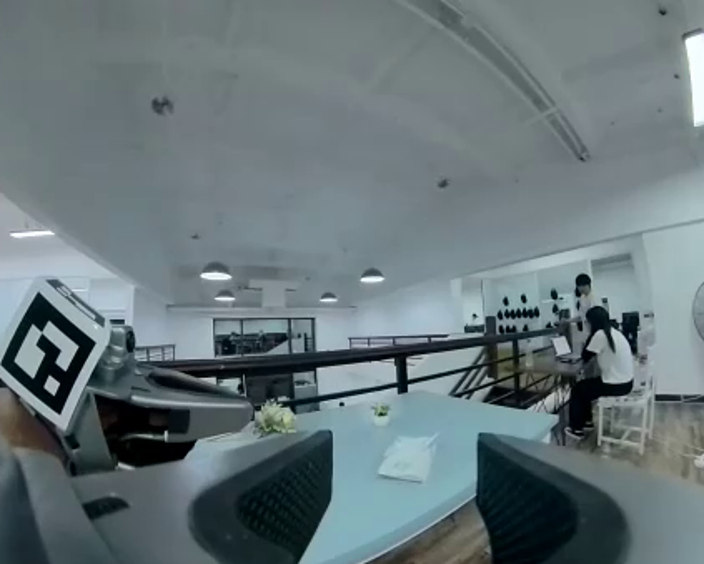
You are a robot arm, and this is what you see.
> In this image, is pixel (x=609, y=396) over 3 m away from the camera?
Nope.
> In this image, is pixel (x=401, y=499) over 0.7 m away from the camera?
Nope.
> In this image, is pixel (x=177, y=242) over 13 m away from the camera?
Nope.
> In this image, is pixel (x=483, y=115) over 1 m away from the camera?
Yep.
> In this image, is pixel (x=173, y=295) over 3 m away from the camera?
Yep.
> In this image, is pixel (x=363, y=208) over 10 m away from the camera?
Nope.
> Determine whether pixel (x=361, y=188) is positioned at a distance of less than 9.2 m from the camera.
Yep.
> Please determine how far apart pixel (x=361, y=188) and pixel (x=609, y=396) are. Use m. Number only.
4.28
